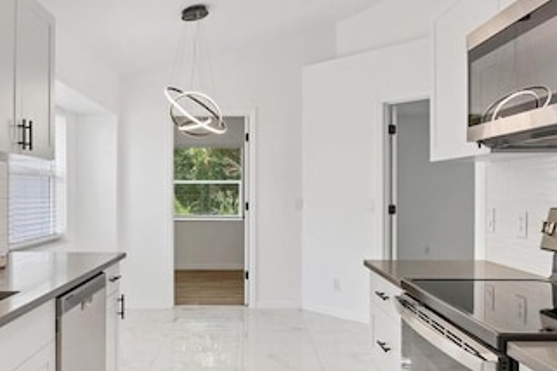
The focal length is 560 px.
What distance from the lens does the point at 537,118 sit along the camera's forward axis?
1713 millimetres

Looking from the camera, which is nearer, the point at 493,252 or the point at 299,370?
the point at 493,252

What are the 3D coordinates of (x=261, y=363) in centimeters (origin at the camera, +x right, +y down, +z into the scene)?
(-13, 129, 405)

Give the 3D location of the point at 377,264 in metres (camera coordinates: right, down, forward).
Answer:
(0.46, 0.38, 2.69)

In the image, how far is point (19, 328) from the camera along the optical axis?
1.75 m

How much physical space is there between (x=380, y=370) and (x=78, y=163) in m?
4.13

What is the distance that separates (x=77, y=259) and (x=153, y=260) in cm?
302

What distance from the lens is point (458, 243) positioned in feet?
22.5

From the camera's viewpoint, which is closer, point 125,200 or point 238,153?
point 125,200

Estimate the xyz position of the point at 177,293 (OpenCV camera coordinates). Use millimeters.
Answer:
(-1232, 1317, 6731)

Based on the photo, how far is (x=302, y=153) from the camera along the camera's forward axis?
18.8 ft

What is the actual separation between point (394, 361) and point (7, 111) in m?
1.96

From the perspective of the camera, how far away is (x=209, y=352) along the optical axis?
4303 mm

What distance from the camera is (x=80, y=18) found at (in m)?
3.87

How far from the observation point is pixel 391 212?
5114 mm

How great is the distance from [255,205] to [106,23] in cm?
246

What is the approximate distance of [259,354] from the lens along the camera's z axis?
4268 mm

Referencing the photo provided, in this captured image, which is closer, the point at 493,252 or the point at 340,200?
the point at 493,252

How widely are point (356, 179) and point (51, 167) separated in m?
2.80

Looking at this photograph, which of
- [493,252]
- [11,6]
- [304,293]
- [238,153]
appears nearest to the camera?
[11,6]

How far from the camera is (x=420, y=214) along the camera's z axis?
6.82m

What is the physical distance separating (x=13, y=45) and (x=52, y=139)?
0.71m

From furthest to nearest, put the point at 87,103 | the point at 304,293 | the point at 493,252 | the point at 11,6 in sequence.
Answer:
1. the point at 304,293
2. the point at 87,103
3. the point at 493,252
4. the point at 11,6
